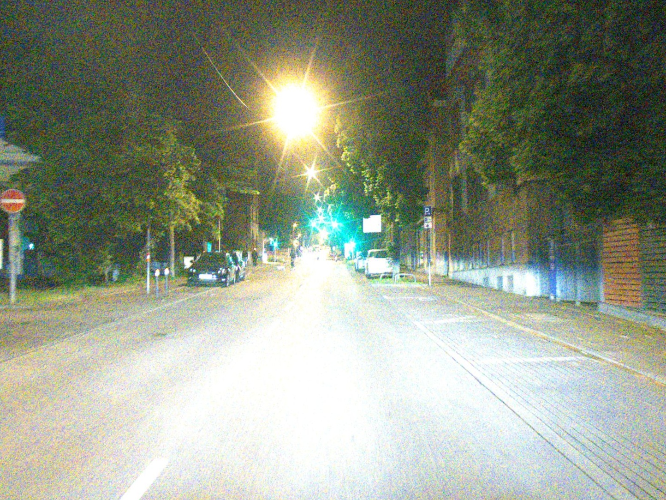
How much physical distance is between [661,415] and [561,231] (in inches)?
648

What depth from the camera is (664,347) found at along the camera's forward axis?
1082 cm

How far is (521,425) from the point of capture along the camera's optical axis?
21.5ft

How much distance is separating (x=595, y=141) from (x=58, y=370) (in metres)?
14.1

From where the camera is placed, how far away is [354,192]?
198 ft

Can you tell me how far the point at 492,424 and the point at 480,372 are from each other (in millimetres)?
2847

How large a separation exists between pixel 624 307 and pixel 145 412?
1170cm

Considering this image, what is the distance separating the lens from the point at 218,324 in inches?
607

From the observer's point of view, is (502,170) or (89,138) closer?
(502,170)

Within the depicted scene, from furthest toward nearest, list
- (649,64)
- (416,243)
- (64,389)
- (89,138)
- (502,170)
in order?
(416,243) > (89,138) > (502,170) > (649,64) > (64,389)

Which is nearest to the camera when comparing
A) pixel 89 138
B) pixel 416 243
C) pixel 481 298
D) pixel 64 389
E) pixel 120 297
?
pixel 64 389

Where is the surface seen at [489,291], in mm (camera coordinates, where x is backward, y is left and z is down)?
(-24522, -5186, 1309)

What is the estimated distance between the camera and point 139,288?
28.0m

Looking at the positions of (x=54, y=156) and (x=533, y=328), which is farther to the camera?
(x=54, y=156)

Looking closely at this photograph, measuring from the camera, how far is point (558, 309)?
17.5 m

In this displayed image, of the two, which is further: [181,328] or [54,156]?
[54,156]

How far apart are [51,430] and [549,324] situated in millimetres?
10378

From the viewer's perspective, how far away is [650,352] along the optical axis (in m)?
10.4

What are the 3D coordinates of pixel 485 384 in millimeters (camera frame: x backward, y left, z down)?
(-8551, -1757, 1482)

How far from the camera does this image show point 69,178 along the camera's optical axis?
938 inches

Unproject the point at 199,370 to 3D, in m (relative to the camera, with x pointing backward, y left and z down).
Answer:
(-9.44, 1.68, 1.46)

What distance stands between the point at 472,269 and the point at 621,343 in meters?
20.4

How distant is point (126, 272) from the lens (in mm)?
31676
